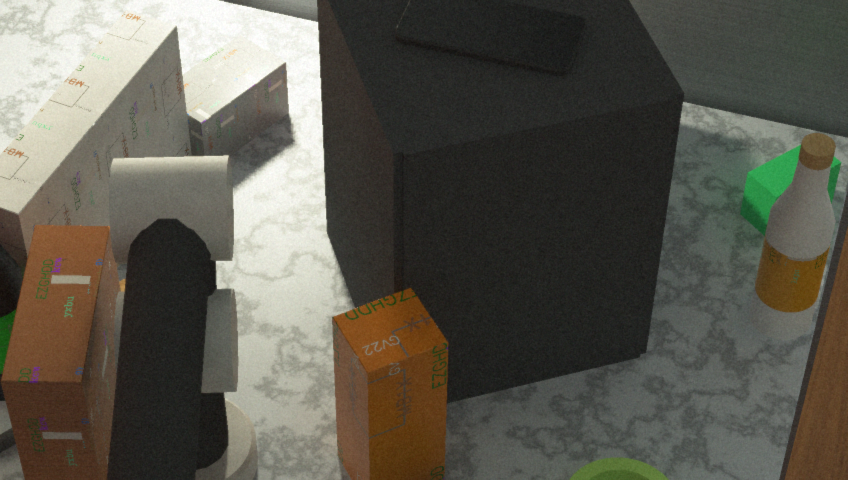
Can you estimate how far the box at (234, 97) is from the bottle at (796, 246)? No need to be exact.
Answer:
0.6 meters
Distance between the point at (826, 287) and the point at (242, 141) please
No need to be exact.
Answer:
0.7 meters
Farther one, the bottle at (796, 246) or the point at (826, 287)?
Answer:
the point at (826, 287)
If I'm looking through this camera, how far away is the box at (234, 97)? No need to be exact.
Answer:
1.9 meters
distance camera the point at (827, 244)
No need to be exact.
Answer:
1.7 meters
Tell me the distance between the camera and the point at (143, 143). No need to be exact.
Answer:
1.8 meters
